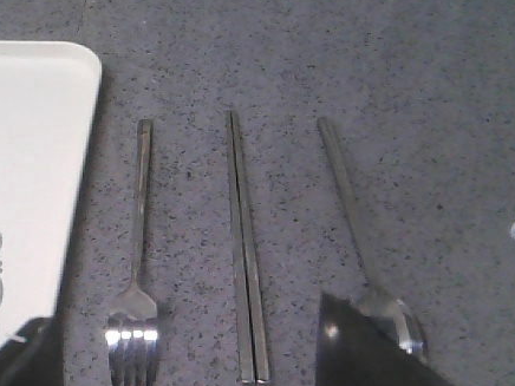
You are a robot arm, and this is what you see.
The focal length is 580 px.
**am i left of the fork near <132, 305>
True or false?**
False.

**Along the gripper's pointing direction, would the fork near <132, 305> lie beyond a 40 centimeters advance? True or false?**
False.

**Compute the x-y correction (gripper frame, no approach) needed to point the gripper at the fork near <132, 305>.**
Left: 2.9 centimeters, then down: 8.2 centimeters.

